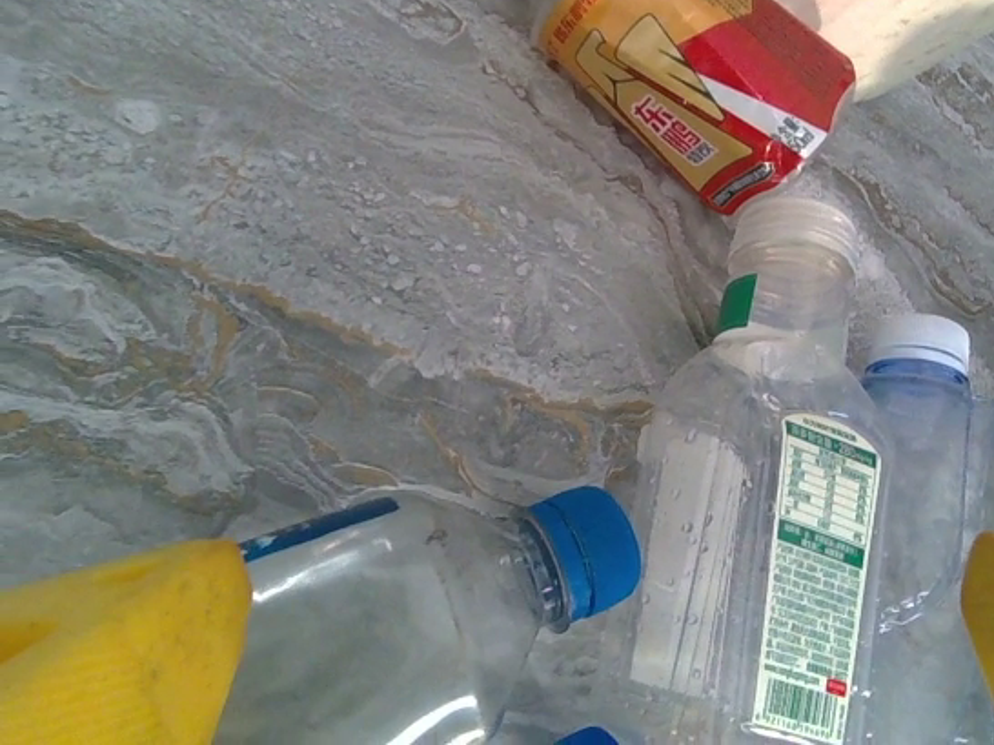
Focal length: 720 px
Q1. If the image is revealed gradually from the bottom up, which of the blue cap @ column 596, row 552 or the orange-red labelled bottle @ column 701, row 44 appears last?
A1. the orange-red labelled bottle

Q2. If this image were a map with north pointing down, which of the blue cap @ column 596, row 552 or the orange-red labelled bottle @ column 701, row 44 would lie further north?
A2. the blue cap

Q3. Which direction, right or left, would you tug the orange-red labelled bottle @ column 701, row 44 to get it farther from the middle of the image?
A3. right

